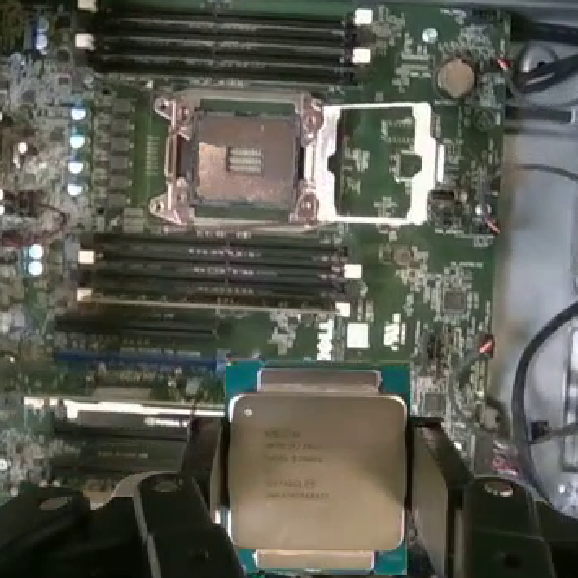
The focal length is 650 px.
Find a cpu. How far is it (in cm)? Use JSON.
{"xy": [318, 471], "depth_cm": 15.4}
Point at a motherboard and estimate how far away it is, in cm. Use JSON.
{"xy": [235, 254], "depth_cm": 36.0}
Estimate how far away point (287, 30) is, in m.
0.355
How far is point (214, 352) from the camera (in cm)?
36.5
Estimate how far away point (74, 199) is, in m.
0.359
